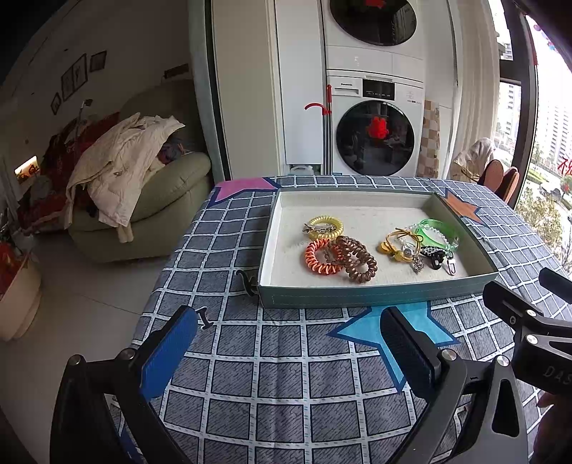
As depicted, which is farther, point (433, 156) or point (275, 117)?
point (433, 156)

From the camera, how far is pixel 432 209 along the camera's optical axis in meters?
0.340

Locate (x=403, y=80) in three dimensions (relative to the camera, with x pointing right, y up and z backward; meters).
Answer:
(0.648, 0.926, -0.865)

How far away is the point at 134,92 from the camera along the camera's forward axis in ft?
4.387

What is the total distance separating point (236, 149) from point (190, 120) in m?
0.363

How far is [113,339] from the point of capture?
2.348 feet

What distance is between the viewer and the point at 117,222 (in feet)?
2.369

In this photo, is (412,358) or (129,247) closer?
(412,358)

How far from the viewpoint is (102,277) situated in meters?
1.005

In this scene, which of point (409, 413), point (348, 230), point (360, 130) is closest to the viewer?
point (409, 413)

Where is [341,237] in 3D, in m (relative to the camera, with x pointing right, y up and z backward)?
(0.064, 0.009, -0.263)

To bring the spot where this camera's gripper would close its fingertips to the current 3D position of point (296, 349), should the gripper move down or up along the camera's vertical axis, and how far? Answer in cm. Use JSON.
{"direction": "down", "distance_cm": 6.0}

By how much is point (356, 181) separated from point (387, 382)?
40.1 cm

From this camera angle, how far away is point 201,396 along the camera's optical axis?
0.484 ft

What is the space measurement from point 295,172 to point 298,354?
4.265 feet

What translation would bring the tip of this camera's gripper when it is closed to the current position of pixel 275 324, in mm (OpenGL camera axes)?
(-12, -43, -74)

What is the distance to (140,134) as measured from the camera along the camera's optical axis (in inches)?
30.66

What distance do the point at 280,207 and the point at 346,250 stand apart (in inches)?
6.06

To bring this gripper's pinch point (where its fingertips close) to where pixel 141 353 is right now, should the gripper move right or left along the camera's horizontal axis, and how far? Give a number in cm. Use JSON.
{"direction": "left", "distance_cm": 5.3}

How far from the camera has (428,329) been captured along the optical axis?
0.584ft

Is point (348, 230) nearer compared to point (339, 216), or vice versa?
point (348, 230)

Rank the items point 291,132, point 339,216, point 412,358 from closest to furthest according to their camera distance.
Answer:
point 412,358 < point 339,216 < point 291,132

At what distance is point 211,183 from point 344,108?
853mm

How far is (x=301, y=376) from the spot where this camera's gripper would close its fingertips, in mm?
82

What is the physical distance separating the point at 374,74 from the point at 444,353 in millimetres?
1341

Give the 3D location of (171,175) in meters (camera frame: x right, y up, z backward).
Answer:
(-0.487, 0.289, -0.798)

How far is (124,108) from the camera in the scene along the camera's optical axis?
3.484ft
